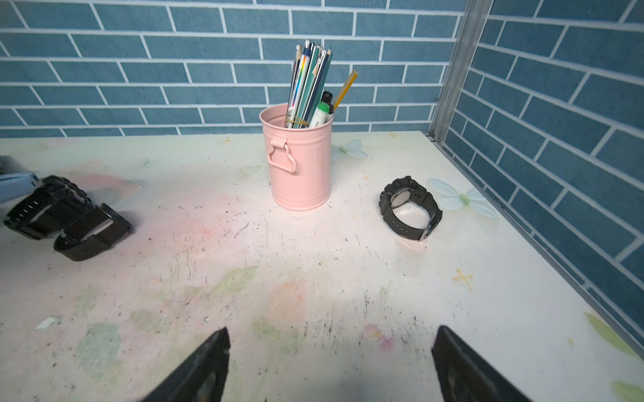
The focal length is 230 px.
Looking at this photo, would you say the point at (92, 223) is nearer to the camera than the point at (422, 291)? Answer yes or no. No.
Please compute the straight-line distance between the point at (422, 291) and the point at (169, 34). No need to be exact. About 60 cm.
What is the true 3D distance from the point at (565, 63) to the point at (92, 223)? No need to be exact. About 67 cm.
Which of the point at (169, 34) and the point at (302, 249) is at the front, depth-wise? The point at (302, 249).
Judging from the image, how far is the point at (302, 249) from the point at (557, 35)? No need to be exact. About 46 cm.
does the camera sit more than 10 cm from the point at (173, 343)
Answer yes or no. Yes.
